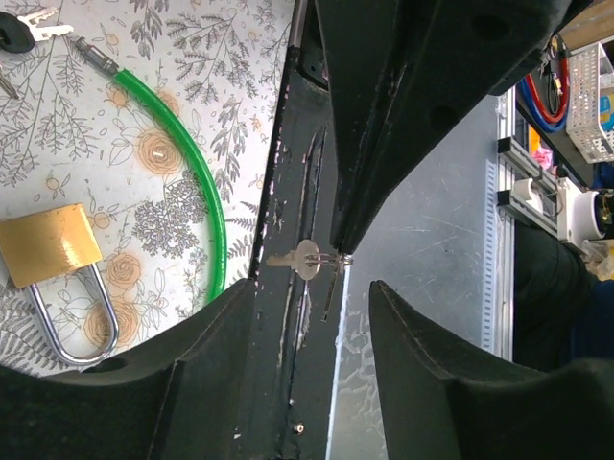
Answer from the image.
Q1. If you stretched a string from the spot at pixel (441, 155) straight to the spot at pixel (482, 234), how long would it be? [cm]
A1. 17.0 cm

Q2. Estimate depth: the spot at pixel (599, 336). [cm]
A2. 88.1 cm

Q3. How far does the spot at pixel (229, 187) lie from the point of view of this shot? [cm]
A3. 40.1 cm

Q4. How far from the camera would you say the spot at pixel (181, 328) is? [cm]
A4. 9.8 cm

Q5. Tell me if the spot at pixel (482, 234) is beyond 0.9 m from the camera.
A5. no

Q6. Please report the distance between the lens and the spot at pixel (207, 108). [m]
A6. 0.395 m

